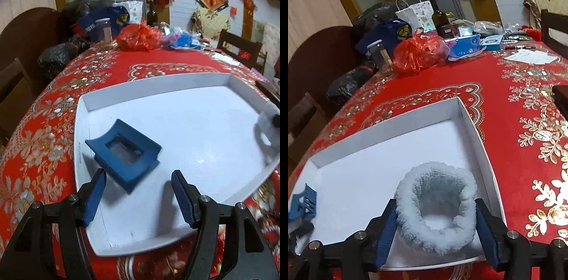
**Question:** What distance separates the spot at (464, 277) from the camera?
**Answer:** Approximately 93 millimeters.

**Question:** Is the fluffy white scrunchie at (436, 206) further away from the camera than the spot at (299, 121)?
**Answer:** nope

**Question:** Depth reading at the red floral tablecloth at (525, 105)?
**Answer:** 222 millimeters from the camera.

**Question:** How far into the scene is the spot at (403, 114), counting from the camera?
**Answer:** Depth: 250 millimeters.

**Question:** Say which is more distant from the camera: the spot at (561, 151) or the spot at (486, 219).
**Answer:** Looks like the spot at (561, 151).

